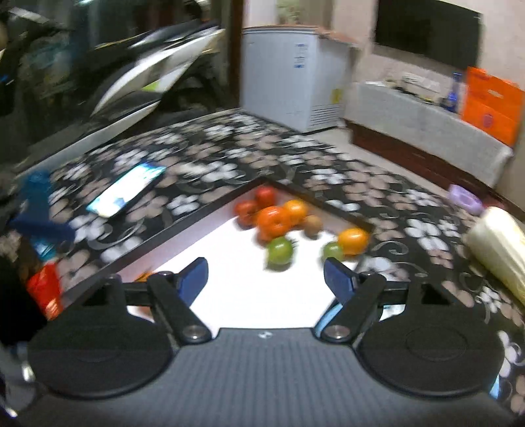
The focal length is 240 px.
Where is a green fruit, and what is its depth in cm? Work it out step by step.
Pixel: (279, 248)
Edge pixels: (280, 237), (280, 265)
Size in pixels = 265 - 237 = 28 px
True size ≈ 3.0 cm
Distance from the camera = focal length × true size / size in pixels = 240 × 3.0 / 28 = 25.7 cm
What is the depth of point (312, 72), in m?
1.590
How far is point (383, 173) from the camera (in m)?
0.476
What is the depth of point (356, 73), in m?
1.896
